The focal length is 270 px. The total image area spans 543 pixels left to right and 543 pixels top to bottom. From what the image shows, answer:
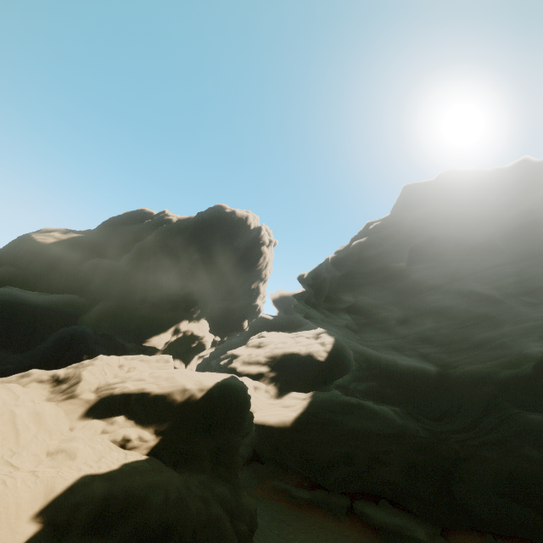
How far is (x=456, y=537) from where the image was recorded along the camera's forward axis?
629 inches

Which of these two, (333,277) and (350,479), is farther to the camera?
(350,479)

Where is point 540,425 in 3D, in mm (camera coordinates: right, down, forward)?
(18169, 10387, 18312)

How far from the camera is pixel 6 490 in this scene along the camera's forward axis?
612 cm

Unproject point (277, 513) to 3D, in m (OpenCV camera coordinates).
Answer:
(0.41, 15.66, 17.55)

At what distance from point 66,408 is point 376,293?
525 inches

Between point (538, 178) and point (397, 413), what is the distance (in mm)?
17134

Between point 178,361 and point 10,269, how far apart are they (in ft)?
94.6

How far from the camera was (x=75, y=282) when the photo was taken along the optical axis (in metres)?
38.4

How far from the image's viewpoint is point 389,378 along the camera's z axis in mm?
19938

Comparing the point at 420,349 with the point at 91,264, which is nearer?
the point at 420,349

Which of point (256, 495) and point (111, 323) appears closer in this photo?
point (256, 495)

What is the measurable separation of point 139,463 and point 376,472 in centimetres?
1718

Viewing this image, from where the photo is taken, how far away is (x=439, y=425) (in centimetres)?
1795

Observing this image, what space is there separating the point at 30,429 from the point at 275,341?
33.3 metres

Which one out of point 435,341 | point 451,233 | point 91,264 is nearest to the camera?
point 451,233

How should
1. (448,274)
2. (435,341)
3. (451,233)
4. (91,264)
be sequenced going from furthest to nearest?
(91,264) > (435,341) > (448,274) > (451,233)

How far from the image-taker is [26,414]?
9.29 meters

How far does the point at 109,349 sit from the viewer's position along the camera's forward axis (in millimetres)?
28219

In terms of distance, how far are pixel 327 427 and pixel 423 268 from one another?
55.7ft

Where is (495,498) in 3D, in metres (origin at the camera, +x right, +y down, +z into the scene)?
(13.07, 13.27, 15.88)

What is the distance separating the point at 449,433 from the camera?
18.5 metres

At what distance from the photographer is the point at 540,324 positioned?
14602mm
